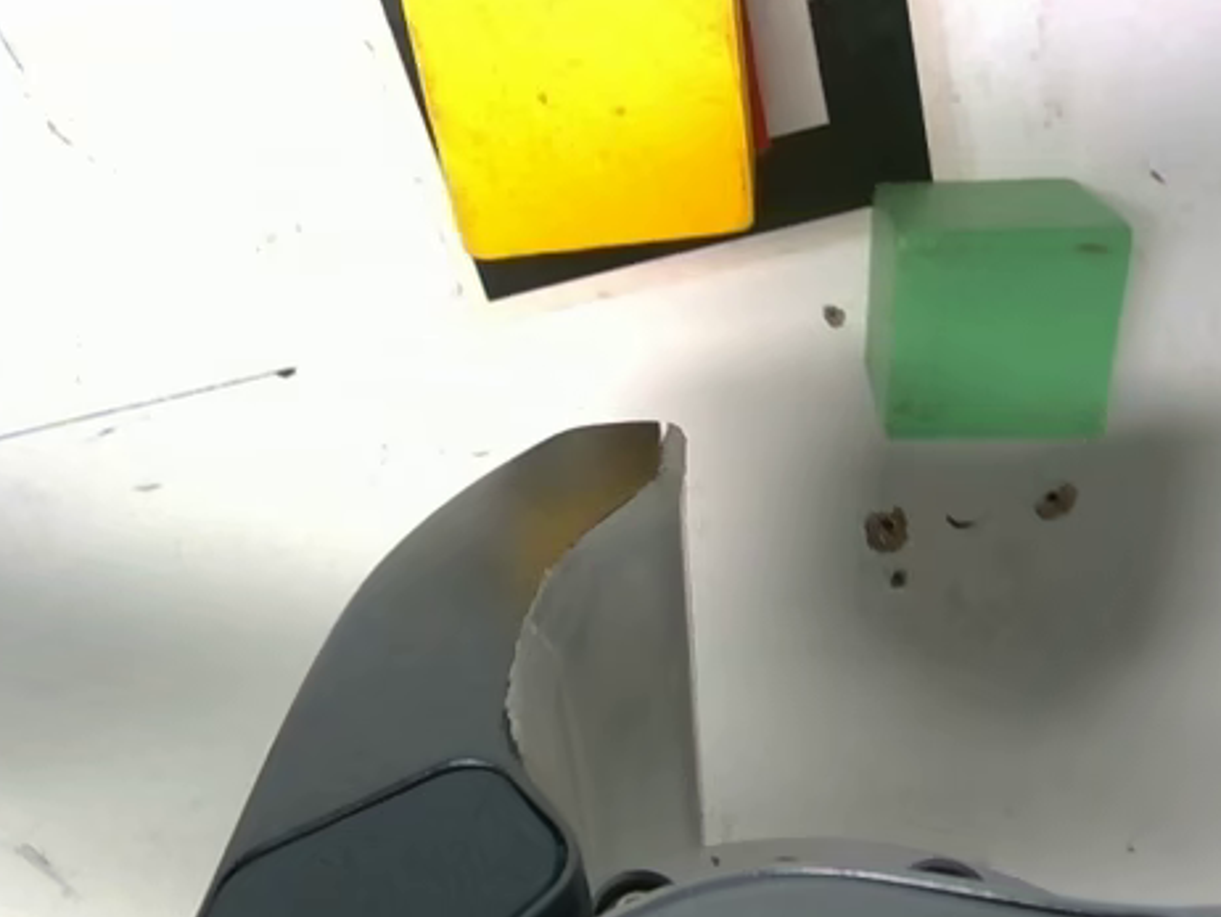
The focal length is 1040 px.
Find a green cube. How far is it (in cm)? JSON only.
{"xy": [1000, 276], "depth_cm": 17.7}
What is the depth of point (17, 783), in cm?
31.8
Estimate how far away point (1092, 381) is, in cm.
18.6
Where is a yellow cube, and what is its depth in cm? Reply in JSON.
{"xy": [577, 38], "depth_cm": 12.6}
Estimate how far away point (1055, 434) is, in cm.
19.1
